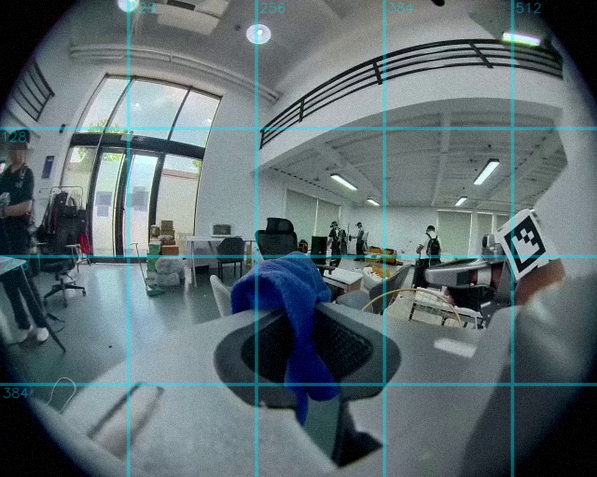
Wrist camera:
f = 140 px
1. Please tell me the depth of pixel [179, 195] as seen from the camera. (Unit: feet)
Approximately 7.9 ft
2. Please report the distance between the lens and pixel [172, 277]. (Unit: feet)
Approximately 5.4 ft
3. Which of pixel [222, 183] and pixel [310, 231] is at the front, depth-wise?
Pixel [222, 183]
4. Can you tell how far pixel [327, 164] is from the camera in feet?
Approximately 10.2 ft
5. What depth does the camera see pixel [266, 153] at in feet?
Approximately 8.8 ft
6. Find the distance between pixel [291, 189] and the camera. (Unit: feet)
Approximately 13.5 ft
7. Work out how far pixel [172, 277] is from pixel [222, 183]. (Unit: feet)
Approximately 7.1 ft
